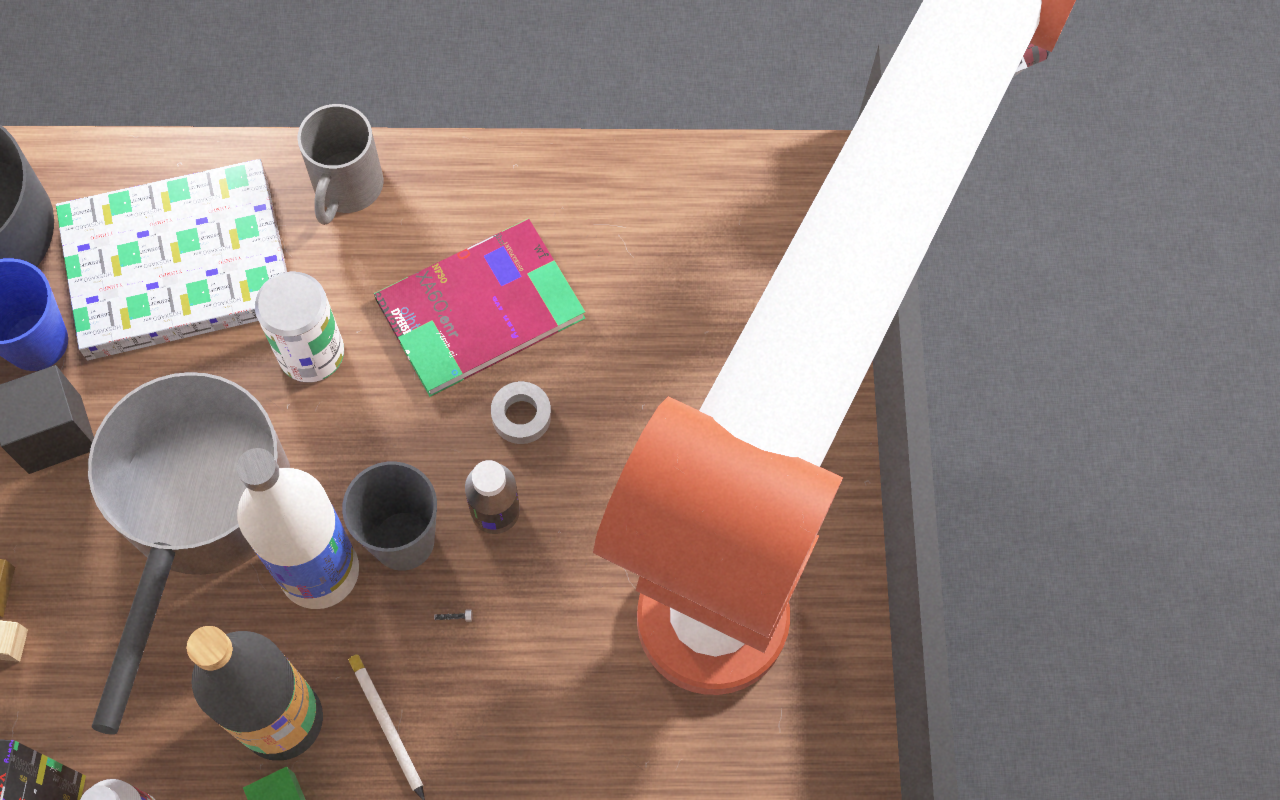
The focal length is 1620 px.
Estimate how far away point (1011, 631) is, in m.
2.390
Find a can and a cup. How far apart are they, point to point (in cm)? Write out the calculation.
Can: pixel (300, 326), depth ≈ 148.7 cm
Cup: pixel (24, 313), depth ≈ 160.6 cm
Gap in the image plane ≈ 30.0 cm
Depth gap = 160.6 - 148.7 = 11.9 cm
Total distance = sqrt(gap in the image plane^2 + depth gap^2) = sqrt(30.0^2 + 11.9^2) = 32.3 cm
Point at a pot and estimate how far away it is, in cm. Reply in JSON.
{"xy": [173, 495], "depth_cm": 154.8}
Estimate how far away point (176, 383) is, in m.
1.509
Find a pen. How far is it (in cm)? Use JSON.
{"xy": [387, 725], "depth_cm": 146.8}
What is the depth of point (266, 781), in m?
1.417
